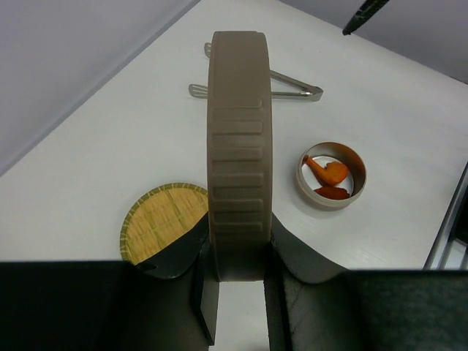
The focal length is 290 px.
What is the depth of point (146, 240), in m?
0.467
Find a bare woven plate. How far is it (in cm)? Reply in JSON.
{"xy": [168, 211], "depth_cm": 48.8}
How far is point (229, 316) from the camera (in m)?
0.430
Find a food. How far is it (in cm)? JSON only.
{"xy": [332, 193], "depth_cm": 49.0}
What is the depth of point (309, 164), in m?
0.520
